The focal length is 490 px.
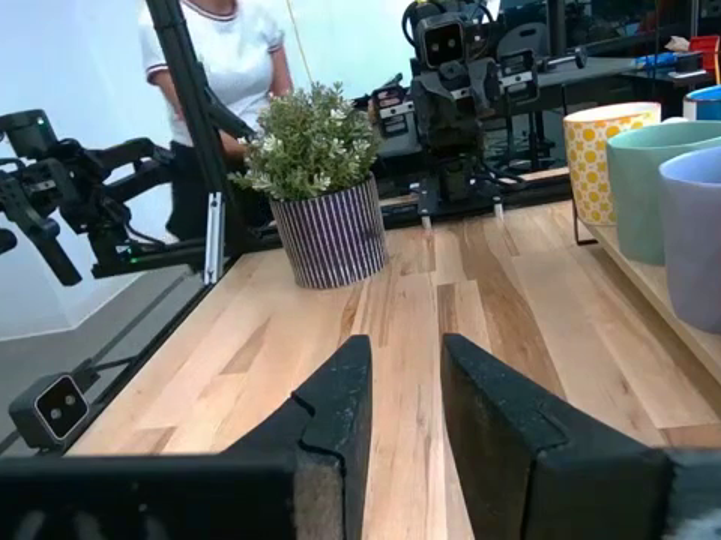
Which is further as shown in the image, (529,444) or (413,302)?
(413,302)

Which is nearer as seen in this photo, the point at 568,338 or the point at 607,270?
the point at 568,338

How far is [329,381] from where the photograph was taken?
7.9cm

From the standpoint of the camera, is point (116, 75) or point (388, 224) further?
point (116, 75)

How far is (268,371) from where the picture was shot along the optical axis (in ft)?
1.502

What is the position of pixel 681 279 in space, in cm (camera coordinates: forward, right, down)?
(30.5, 20.3, 0.6)

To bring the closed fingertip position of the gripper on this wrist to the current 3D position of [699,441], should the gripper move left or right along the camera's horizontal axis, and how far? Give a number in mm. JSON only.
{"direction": "right", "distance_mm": 188}

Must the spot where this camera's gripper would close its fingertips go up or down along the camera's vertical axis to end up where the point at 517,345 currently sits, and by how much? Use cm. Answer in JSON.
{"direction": "down", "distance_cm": 4.5}

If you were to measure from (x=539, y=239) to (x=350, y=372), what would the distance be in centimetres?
56.7

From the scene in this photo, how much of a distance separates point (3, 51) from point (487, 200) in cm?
261.3

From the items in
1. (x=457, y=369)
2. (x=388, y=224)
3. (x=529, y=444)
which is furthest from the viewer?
(x=388, y=224)

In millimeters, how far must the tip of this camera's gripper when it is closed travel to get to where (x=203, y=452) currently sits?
316

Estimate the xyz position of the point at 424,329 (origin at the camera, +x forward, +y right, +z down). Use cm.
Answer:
(46.6, 6.1, 5.7)

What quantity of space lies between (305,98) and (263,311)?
25.2 cm

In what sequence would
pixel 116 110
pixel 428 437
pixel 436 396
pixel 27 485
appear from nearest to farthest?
1. pixel 27 485
2. pixel 428 437
3. pixel 436 396
4. pixel 116 110

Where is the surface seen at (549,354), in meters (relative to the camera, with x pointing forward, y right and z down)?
(0.390, 0.152, 0.068)

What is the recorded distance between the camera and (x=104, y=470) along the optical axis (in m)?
0.035

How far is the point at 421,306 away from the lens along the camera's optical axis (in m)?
0.507

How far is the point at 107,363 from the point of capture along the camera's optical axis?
19.87 inches

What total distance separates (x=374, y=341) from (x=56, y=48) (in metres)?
2.830

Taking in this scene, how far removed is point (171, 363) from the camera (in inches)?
20.14

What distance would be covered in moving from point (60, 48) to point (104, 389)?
2716 millimetres

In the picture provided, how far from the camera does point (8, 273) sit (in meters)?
2.475

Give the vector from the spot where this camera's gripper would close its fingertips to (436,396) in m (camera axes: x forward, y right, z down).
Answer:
(0.262, 0.047, 0.078)

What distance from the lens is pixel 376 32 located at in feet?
8.984

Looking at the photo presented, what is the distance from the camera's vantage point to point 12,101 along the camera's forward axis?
7.658 ft

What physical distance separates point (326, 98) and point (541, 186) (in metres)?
0.381
